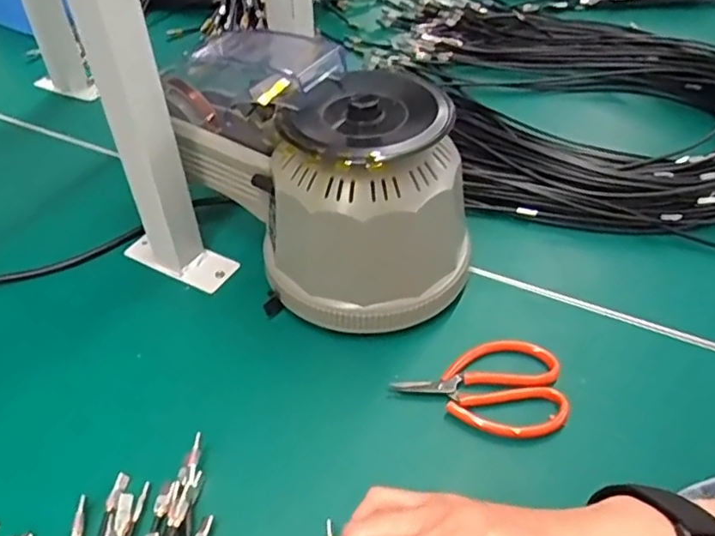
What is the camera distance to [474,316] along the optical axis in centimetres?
47.4

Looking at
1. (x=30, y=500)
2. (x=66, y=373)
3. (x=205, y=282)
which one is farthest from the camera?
(x=205, y=282)

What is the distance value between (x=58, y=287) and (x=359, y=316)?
0.26 metres

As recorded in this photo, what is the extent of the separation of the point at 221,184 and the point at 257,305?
0.10 meters

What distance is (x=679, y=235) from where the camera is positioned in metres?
0.52

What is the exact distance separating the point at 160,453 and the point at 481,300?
0.26 meters

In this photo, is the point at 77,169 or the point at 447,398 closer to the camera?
the point at 447,398

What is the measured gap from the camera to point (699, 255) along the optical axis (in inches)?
20.26

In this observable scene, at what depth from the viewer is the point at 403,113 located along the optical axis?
41.3 cm

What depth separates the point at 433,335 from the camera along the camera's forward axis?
0.45 metres

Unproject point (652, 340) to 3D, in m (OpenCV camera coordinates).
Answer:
(0.216, 0.053, 0.449)

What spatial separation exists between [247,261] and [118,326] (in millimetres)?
114

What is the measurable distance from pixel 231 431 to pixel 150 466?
0.175 feet

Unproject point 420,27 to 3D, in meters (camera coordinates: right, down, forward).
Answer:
(0.086, -0.330, 0.844)

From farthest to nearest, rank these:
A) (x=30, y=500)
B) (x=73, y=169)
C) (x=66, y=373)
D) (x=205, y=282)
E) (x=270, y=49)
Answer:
(x=73, y=169)
(x=270, y=49)
(x=205, y=282)
(x=66, y=373)
(x=30, y=500)

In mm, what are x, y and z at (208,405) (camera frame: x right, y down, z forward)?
(-102, 94, 415)

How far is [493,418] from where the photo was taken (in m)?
0.40

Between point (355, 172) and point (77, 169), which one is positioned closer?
point (355, 172)

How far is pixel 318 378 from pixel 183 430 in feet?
0.32

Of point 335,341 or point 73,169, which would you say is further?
point 73,169

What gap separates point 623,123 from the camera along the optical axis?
693 mm

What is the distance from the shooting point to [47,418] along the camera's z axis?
0.41 meters

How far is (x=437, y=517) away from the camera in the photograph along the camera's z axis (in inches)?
9.70
